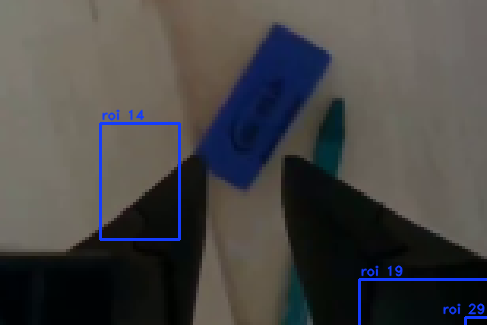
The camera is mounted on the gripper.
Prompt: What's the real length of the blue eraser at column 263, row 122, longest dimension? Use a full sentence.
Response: In the real world, the longest dimension of the blue eraser at column 263, row 122 is about 51 mm.

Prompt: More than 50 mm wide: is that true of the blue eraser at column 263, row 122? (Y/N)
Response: N

